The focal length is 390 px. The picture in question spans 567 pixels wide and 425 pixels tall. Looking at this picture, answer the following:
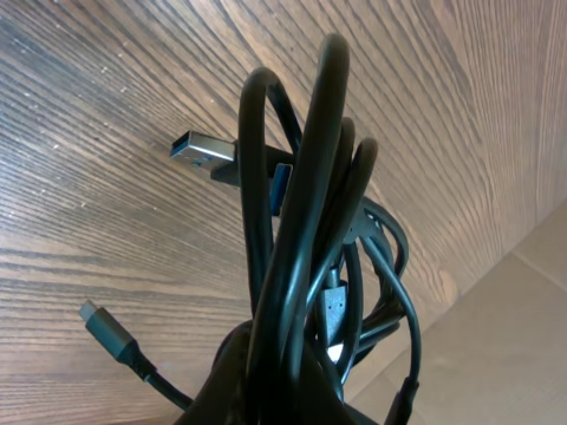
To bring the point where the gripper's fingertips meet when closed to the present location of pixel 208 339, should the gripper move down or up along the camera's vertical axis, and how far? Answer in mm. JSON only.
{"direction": "down", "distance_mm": 90}

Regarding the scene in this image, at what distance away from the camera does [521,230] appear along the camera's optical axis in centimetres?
76.8

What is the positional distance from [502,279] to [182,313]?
74.1cm

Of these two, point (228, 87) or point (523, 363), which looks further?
point (523, 363)

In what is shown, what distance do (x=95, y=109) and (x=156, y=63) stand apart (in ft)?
0.122

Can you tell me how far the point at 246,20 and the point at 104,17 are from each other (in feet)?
0.227

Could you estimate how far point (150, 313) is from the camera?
30.1 centimetres

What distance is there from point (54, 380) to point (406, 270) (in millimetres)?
445

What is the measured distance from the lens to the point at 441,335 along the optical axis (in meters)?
0.838

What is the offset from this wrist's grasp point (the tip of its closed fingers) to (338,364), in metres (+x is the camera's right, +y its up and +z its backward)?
(0.022, -0.019, -0.038)

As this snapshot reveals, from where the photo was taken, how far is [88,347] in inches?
11.22

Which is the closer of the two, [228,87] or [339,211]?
[339,211]

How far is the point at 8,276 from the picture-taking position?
0.696 feet

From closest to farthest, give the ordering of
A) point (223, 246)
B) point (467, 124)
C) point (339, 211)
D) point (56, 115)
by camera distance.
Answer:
1. point (339, 211)
2. point (56, 115)
3. point (223, 246)
4. point (467, 124)

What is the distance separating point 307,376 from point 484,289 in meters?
0.881

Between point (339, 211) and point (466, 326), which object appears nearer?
point (339, 211)

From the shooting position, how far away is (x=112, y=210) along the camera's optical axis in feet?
0.735

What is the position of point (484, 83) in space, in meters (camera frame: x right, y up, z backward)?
(0.188, 0.121, -0.360)

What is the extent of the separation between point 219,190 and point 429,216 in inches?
12.33

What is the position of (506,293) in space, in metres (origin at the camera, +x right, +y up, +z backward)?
(0.465, -0.169, -0.806)

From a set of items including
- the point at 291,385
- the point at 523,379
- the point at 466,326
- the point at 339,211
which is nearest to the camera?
the point at 291,385

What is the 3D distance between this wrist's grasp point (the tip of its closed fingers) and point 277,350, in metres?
0.024

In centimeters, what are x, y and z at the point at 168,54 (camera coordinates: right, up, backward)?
(-5.6, 7.7, -18.6)

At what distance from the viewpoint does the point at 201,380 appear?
417 millimetres

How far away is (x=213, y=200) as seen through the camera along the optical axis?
0.263 metres

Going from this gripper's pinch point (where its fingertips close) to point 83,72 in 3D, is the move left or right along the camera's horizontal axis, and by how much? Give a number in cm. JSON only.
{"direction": "left", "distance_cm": 8.7}

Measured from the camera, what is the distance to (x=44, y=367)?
0.273 meters
